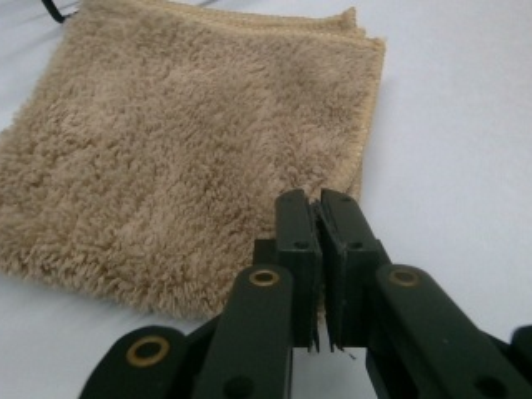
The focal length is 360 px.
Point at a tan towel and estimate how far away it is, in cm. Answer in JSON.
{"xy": [197, 112], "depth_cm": 13.2}
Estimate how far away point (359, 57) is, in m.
0.153
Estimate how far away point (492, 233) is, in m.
0.135
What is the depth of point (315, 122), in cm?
13.3
